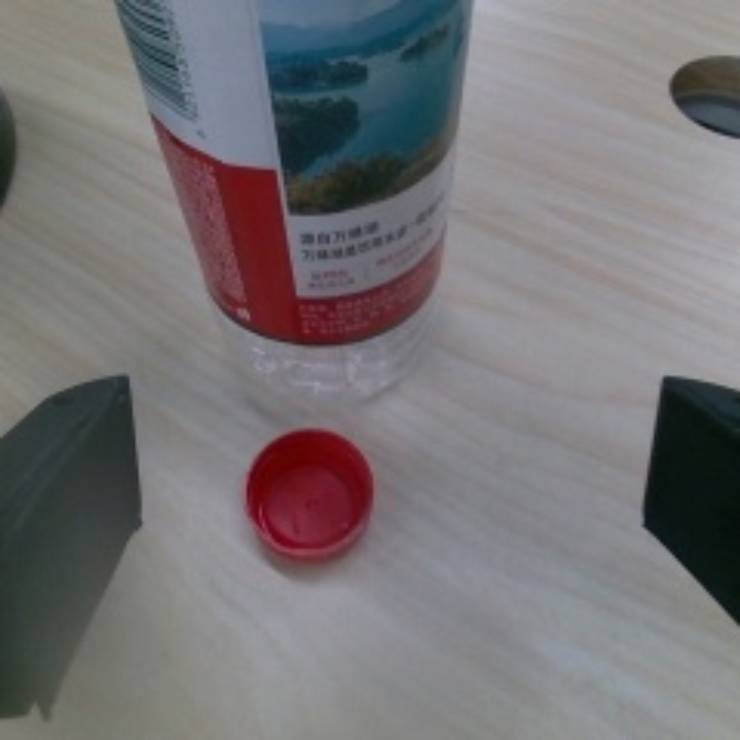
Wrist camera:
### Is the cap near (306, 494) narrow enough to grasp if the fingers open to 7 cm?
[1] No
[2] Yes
2

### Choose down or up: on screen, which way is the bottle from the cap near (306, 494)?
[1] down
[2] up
2

